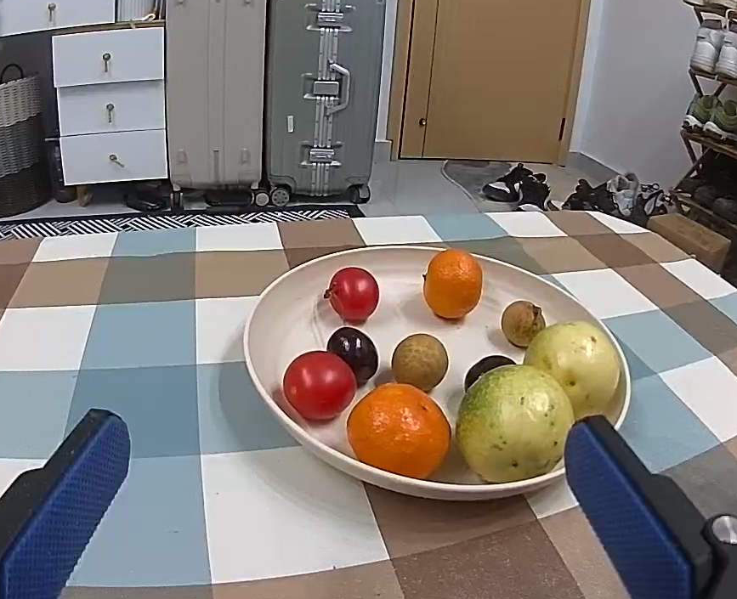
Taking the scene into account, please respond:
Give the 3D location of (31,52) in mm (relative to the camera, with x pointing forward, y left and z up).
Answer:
(1540, 1293, 935)

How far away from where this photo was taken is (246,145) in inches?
69.58

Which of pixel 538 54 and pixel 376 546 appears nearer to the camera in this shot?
pixel 376 546

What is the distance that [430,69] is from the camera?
2.353 m

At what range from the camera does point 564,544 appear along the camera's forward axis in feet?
0.758

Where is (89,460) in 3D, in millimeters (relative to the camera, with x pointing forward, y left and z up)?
(84, 51, -31)

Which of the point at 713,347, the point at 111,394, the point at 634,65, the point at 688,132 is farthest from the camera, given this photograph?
the point at 634,65

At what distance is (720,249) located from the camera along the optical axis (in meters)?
1.551

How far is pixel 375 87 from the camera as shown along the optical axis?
5.619 ft

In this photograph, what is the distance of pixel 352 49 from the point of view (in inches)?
63.80

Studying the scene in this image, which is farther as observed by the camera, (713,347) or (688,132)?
(688,132)

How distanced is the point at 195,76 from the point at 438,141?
1.356 metres

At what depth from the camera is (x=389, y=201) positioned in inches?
81.98

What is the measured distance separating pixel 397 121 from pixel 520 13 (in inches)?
34.34

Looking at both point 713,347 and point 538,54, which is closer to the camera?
point 713,347

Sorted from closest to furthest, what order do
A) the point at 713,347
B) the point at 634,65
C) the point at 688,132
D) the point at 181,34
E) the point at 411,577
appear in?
the point at 411,577
the point at 713,347
the point at 181,34
the point at 688,132
the point at 634,65

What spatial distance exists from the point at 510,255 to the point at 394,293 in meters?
0.161

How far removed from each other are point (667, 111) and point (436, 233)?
2.194 m

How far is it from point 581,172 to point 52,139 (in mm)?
2668

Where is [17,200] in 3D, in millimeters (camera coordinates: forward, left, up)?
(1684, 1368, 366)

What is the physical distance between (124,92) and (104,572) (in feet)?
5.861

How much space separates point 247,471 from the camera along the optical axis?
25.9 cm

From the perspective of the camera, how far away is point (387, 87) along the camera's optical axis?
7.739 feet
